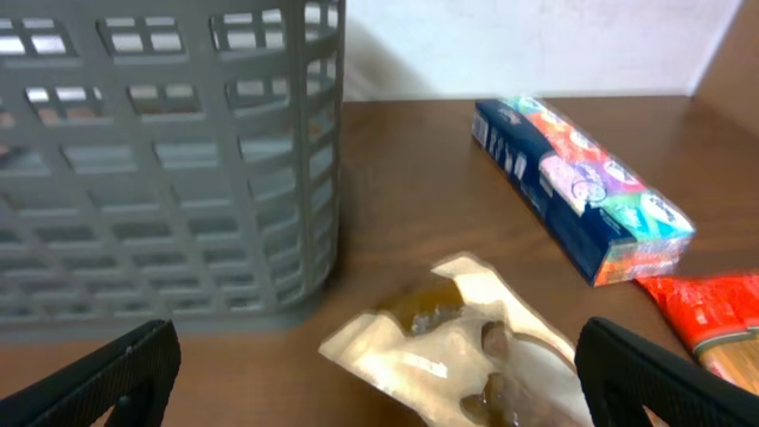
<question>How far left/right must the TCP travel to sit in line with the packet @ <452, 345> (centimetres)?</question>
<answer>right 4.3 centimetres</answer>
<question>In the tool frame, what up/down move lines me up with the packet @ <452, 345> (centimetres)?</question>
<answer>down 8.9 centimetres</answer>
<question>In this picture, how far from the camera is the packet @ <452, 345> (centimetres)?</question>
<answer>21.9 centimetres</answer>
